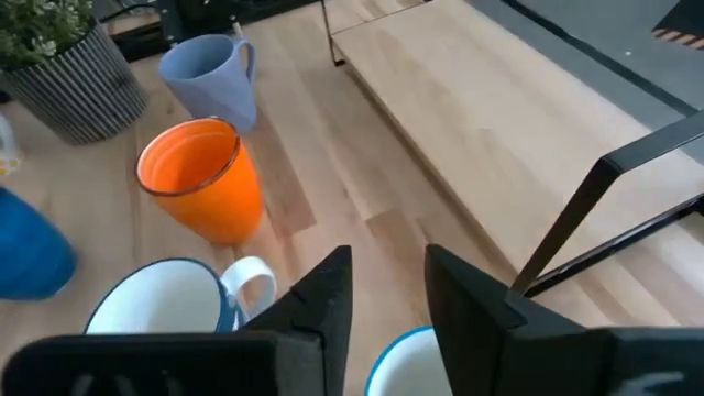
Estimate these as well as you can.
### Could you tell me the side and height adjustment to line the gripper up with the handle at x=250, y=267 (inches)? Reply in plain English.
3.2 in left and 2.7 in down to line up with the handle at x=250, y=267.

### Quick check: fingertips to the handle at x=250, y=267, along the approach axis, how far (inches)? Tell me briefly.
4.2 in from the fingertips.

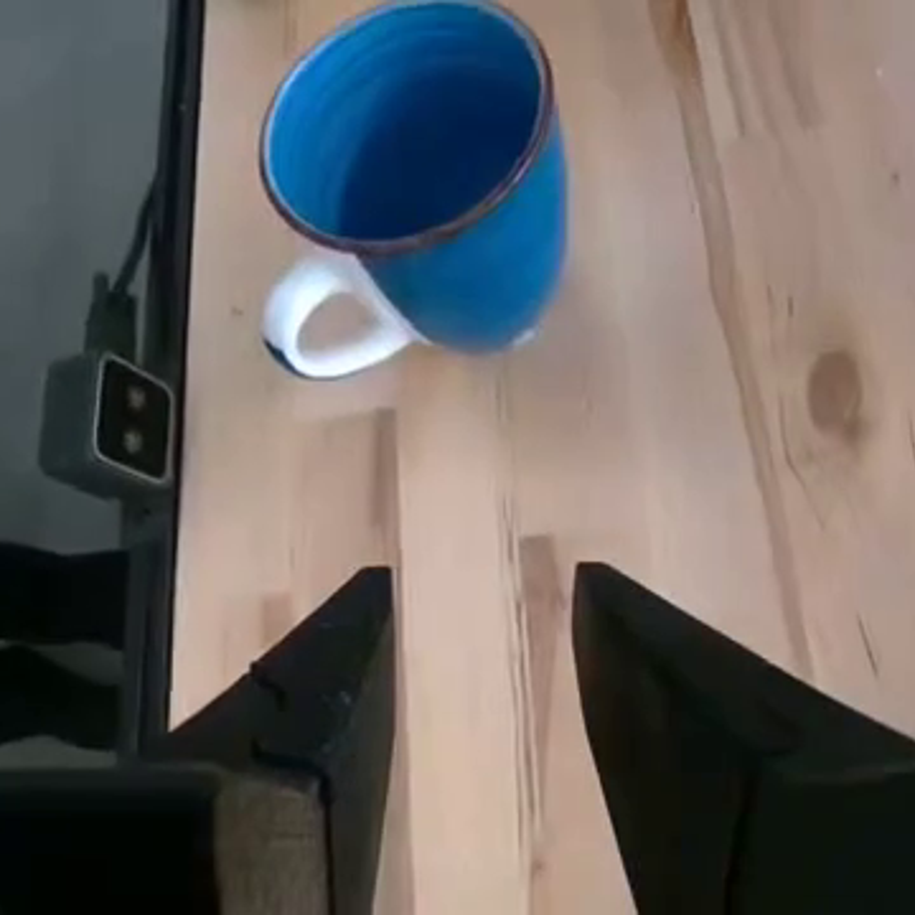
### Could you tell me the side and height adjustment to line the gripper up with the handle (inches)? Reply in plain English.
1.5 in left and 0.8 in up to line up with the handle.

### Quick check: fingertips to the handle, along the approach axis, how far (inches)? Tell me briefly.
6.2 in from the fingertips.

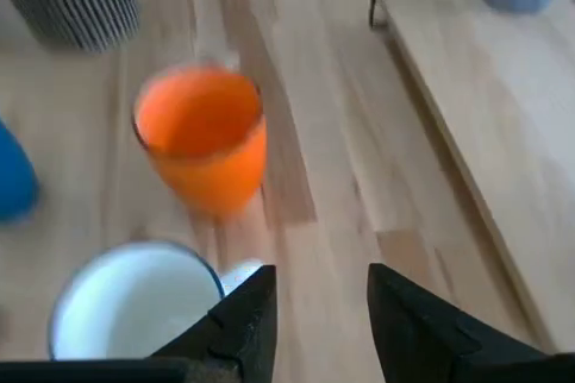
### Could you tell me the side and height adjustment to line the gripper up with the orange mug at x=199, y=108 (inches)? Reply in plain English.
3.2 in left and 1.1 in up to line up with the orange mug.

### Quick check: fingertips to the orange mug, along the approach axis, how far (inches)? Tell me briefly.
8.2 in from the fingertips.

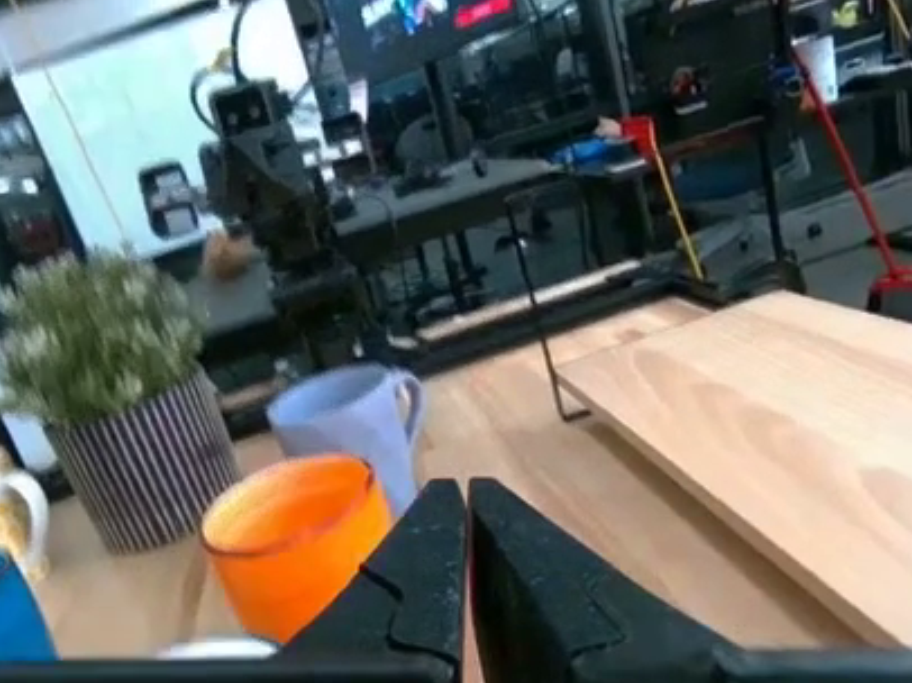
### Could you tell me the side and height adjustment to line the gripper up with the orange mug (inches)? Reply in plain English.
2.3 in left and 5.1 in down to line up with the orange mug.

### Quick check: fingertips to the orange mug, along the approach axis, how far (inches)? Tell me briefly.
6.6 in from the fingertips.

